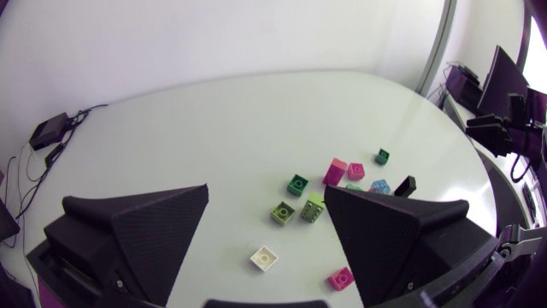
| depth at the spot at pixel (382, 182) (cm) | 34.0 |
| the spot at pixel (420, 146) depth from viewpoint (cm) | 47.9 |
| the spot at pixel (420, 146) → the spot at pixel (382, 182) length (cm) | 30.2 |
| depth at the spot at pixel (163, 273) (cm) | 6.0 |
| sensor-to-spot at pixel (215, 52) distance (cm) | 60.2 |
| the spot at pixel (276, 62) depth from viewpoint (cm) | 70.0 |
